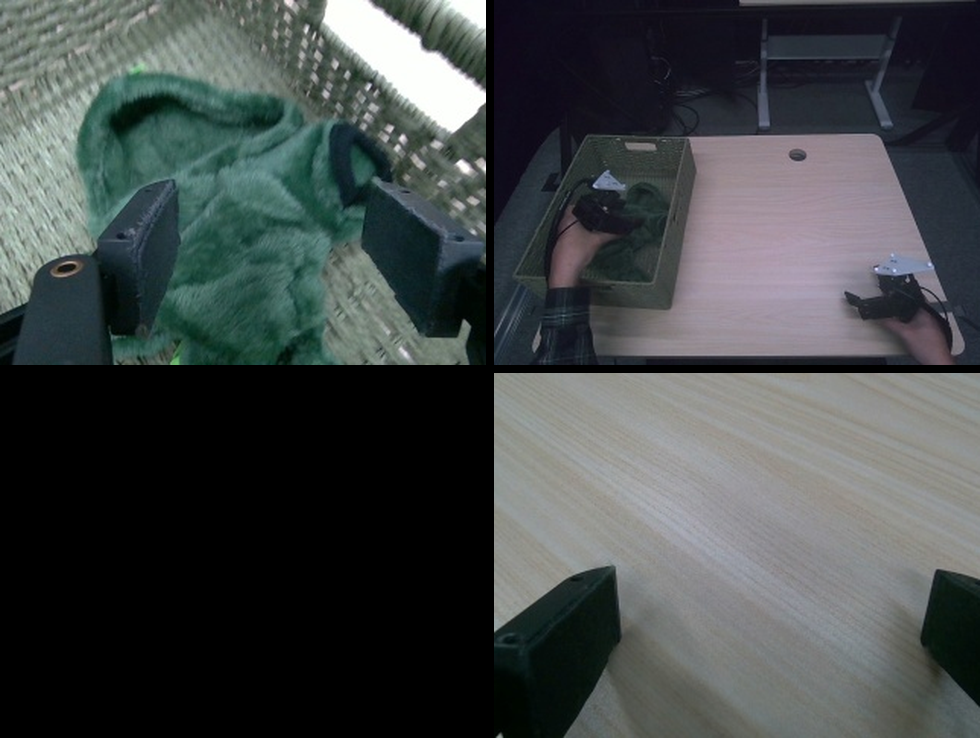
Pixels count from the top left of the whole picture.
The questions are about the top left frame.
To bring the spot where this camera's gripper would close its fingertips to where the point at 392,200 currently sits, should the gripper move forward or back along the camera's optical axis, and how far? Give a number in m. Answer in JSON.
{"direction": "back", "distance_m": 0.026}

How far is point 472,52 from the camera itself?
0.344ft

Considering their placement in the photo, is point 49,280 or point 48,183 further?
point 48,183

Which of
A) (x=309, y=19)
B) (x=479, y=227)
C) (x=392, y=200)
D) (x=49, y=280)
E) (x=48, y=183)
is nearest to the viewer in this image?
(x=49, y=280)

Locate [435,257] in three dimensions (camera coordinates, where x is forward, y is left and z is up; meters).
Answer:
(0.070, -0.041, -0.016)

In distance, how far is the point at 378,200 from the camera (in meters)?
0.095

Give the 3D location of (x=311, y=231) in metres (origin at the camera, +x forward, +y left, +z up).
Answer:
(0.177, -0.037, -0.026)

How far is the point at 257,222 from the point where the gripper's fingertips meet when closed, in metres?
0.059

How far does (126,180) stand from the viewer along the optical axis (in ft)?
0.682

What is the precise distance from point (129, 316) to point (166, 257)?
2.1 centimetres

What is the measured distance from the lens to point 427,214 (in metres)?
0.077

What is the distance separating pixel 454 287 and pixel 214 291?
4.56 inches

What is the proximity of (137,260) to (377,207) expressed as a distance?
6.7 centimetres

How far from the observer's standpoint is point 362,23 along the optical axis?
252 mm

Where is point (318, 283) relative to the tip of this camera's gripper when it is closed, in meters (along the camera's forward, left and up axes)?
(0.056, -0.029, -0.045)

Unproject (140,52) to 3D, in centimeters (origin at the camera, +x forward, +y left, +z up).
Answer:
(25.8, 8.0, 10.2)

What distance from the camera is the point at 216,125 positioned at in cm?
21.8

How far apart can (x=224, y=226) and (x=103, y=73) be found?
0.167 metres

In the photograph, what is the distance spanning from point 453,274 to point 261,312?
0.353 feet

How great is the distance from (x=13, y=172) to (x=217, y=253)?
0.166 m

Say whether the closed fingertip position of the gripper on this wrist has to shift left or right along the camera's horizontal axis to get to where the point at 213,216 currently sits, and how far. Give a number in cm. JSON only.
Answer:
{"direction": "left", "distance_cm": 2.5}

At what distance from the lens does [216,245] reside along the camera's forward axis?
0.170 meters

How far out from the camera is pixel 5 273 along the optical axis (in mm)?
206

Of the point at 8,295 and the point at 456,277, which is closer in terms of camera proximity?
the point at 456,277

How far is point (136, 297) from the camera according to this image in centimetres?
7.1

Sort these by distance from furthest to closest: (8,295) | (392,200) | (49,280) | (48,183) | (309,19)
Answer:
(48,183) > (8,295) > (309,19) > (392,200) > (49,280)

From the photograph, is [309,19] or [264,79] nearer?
[309,19]
